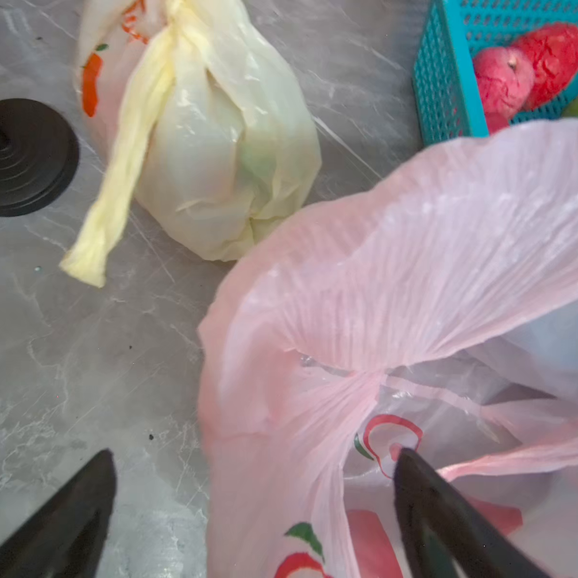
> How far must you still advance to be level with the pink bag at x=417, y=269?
approximately 2.5 cm
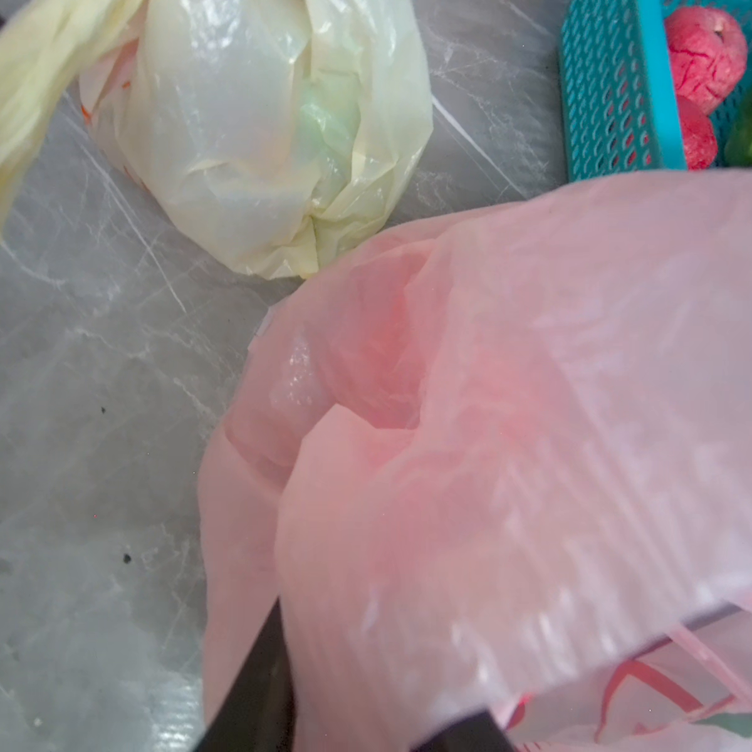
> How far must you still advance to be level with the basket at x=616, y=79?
approximately 22.0 cm
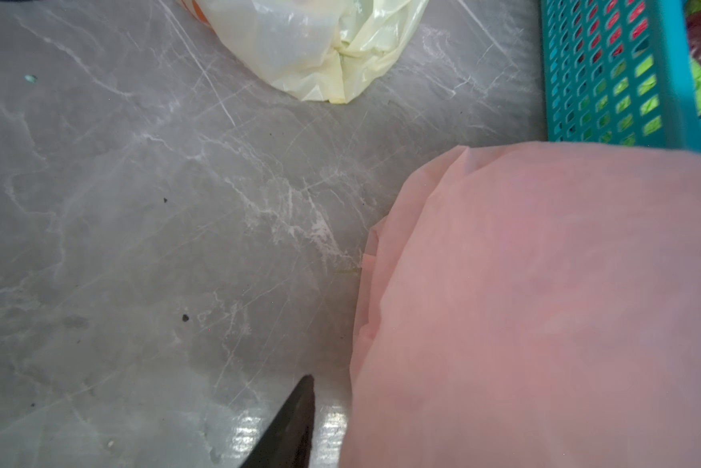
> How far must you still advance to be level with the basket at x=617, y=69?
approximately 13.2 cm
